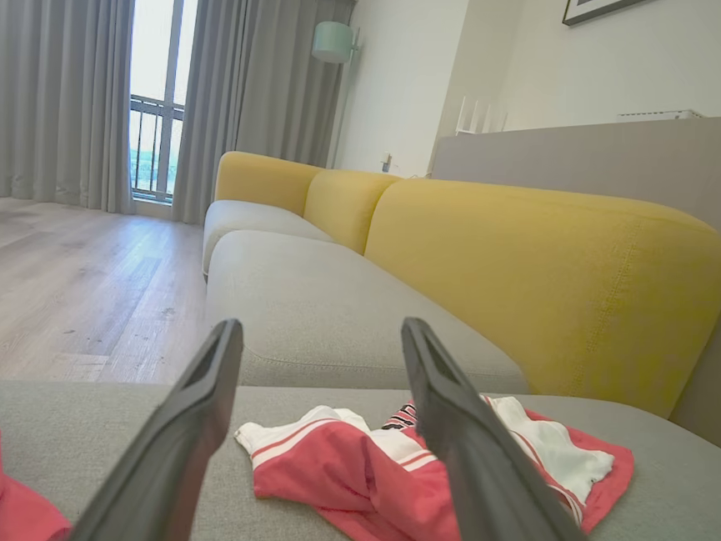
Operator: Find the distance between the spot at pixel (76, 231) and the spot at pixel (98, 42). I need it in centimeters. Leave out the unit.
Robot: 160.6
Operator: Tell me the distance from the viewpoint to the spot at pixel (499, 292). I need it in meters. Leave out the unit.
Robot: 0.952
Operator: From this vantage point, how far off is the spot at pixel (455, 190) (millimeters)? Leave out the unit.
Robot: 1260
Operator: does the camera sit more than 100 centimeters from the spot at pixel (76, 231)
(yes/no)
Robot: yes
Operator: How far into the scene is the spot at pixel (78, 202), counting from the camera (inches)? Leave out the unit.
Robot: 122.4
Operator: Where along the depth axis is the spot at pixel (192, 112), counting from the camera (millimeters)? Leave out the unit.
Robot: 3269
